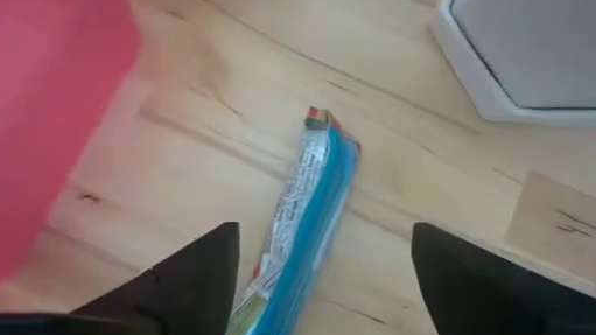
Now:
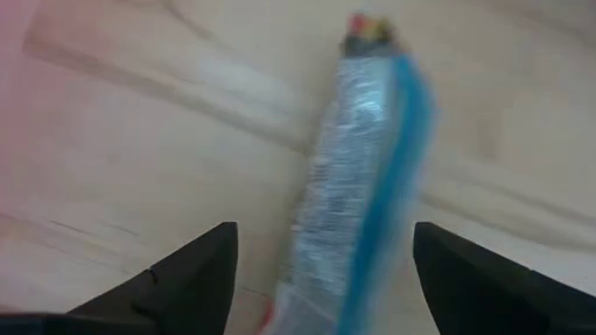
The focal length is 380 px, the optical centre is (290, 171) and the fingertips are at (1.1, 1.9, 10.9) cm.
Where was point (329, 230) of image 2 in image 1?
[291, 220]
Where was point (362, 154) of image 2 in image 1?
[309, 179]
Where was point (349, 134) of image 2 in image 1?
[304, 168]
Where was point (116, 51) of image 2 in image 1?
[187, 119]
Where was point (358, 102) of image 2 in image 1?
[311, 151]
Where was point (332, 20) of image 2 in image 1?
[302, 108]
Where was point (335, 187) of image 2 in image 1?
[294, 196]
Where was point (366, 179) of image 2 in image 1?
[310, 192]
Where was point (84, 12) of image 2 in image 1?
[172, 96]
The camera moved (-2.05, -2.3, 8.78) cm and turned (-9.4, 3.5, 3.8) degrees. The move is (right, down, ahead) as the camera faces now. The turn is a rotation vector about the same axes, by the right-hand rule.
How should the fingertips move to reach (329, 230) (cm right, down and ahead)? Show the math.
Match in image 1: (291, 220)
Lens distortion: small
Without the rotation = (291, 220) rotated by (9.4, -3.5, -3.8) degrees = (269, 158)
Shift in y = 158 − 230 = -72 px
Pixels from centre = 158 − 171 = -13 px
Depth = (focal length × move down − pixels from centre × move ahead) ÷ shift = (380 × (-2.3) − (-13) × 8.78) ÷ (-72) = (-874 − (-114.14)) ÷ (-72) = -759.86 ÷ (-72) = 10.6 cm
Right of the camera = (x − centre x) × depth ÷ focal length = (329 − 290) × 10.6 ÷ 380 = 1.1 cm
Down from the camera = (y − centre y) × depth ÷ focal length = (230 − 171) × 10.6 ÷ 380 = 1.6 cm
Offset = (right, down, depth) − fingertips = (1.1, 1.6, 10.6) − (1.1, 1.9, 10.9) = (0.0, -0.3, -0.3) cm
Between the fingers? yes
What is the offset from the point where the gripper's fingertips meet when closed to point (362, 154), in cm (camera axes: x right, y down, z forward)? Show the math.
Match in image 1: (309, 179)
Lens distortion: small
Without the rotation = (309, 179) rotated by (9.4, -3.5, -3.8) degrees = (284, 116)
Shift in x = 284 − 362 = -78 px
Pixels from centre = 284 − 290 = -6 px
Depth = (focal length × move right − pixels from centre × move ahead) ÷ shift = (380 × (-2.05) − (-6) × 8.78) ÷ (-78) = (-779 − (-52.68)) ÷ (-78) = -726.32 ÷ (-78) = 9.3 cm
Right of the camera = (x − centre x) × depth ÷ focal length = (362 − 290) × 9.3 ÷ 380 = 1.8 cm
Down from the camera = (y − centre y) × depth ÷ focal length = (154 − 171) × 9.3 ÷ 380 = -0.4 cm
Offset = (right, down, depth) − fingertips = (1.8, -0.4, 9.3) − (1.1, 1.9, 10.9) = (0.7, -2.3, -1.6) cm
Between the fingers? no
